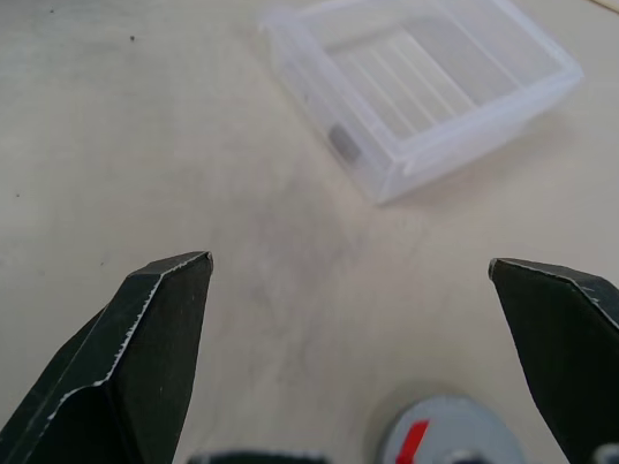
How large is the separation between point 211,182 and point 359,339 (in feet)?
0.29

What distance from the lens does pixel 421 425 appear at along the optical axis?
5.91 inches

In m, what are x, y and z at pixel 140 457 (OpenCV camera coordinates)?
(-0.024, 0.032, 0.065)

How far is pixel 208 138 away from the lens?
203mm

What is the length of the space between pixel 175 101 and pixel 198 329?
14.6 cm

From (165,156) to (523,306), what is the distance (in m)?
0.16

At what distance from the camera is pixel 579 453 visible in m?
0.07

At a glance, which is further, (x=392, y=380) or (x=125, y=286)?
(x=392, y=380)

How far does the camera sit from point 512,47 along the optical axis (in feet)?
0.67

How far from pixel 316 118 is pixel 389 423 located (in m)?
0.13

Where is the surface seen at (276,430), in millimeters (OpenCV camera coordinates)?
(-11, 66, 152)

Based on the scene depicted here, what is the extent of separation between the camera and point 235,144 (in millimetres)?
203

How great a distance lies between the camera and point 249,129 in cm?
20.8

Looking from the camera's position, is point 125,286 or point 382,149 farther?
point 382,149

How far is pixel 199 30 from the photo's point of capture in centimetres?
23.4

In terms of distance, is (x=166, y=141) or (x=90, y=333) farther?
(x=166, y=141)

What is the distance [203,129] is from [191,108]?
13mm

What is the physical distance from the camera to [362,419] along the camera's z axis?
0.512 feet

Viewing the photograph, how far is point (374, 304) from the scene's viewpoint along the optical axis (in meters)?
0.18

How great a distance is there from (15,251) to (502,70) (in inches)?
8.79

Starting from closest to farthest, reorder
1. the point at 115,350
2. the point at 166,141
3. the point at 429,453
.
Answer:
the point at 115,350
the point at 429,453
the point at 166,141

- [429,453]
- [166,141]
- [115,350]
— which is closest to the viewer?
[115,350]

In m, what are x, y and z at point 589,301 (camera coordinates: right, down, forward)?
(0.044, 0.011, 0.071)
